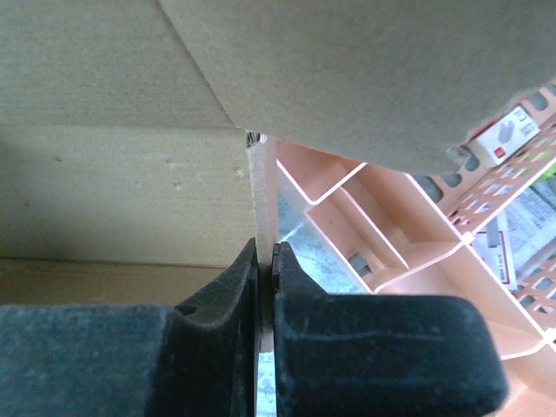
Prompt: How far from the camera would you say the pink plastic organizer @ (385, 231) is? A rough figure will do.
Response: 297 mm

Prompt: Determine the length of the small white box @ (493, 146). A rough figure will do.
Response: 59 mm

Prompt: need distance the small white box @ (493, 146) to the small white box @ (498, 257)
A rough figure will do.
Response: 99 mm

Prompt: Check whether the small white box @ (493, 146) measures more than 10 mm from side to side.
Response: yes

